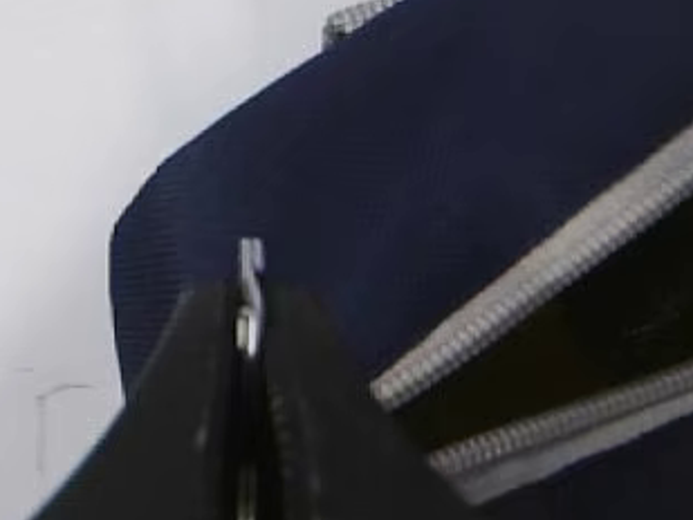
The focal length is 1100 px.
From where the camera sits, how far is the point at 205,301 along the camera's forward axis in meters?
0.11

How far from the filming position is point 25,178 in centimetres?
49.6

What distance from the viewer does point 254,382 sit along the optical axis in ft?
0.33

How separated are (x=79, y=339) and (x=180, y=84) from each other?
144 millimetres

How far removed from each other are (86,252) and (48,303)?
2.8 cm

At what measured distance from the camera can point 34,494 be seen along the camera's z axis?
1.332ft

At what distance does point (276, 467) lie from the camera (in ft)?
0.29

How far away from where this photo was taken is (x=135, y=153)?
49.6 centimetres

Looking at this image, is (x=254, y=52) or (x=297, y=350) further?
(x=254, y=52)

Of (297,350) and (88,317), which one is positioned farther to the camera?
(88,317)

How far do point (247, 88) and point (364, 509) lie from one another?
1.470ft

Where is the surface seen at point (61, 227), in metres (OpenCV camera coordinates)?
(-0.125, -0.014, 0.475)

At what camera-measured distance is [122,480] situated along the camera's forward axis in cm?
8.1

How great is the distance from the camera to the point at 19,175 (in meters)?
0.50

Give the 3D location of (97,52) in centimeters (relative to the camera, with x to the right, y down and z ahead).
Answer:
(-12.6, -10.4, 54.1)

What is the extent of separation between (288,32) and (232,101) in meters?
0.05
